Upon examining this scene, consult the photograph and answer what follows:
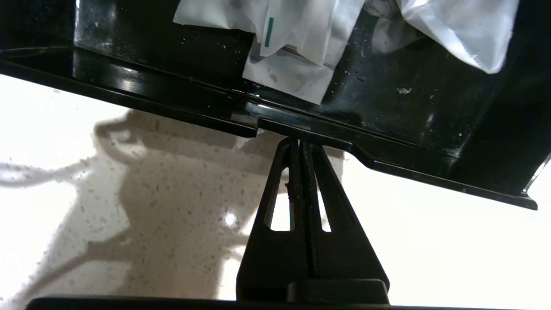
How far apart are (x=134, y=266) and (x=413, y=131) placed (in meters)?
0.187

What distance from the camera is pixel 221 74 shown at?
0.132 metres

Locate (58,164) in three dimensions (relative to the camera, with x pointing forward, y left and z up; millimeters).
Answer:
(146, 115, -2)

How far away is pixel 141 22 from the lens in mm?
121

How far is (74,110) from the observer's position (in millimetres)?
136

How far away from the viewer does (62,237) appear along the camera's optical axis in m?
0.163

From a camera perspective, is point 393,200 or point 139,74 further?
point 393,200

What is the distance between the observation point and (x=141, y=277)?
182 mm

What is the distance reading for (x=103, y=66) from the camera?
114mm

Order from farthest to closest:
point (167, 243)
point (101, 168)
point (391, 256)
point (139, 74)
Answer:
point (391, 256)
point (167, 243)
point (101, 168)
point (139, 74)

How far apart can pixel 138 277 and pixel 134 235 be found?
0.110 feet

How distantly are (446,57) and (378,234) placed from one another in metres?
0.117

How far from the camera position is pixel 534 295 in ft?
0.789

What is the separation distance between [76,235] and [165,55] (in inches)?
4.73

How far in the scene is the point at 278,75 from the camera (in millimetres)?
131

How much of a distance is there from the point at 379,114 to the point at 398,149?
0.072ft

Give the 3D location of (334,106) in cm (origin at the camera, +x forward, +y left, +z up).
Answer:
(14.2, -2.9, 2.7)

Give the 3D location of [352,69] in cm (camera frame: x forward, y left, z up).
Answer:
(13.6, -3.7, 4.4)

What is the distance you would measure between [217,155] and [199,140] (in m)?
0.013

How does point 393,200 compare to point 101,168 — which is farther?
point 393,200

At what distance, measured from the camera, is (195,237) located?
17.4cm

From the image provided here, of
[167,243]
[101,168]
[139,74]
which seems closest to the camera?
[139,74]

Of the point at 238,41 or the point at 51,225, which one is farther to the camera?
the point at 51,225
